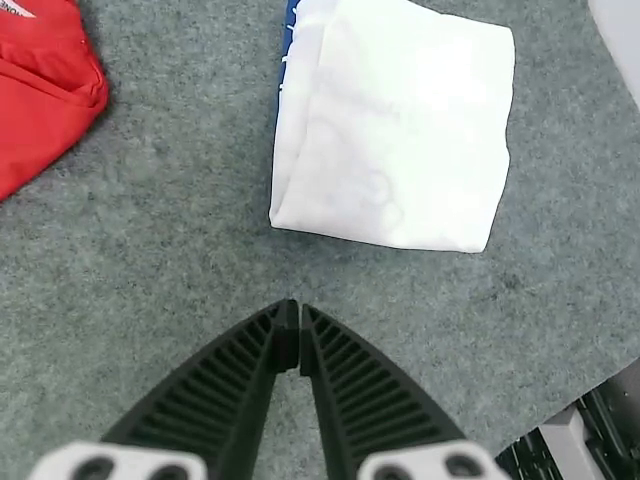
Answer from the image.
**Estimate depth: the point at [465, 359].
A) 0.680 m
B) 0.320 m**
B

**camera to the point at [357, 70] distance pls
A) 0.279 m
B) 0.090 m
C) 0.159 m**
A

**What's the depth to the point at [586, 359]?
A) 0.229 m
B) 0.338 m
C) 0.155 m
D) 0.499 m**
B

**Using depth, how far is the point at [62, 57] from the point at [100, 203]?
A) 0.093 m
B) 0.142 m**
A

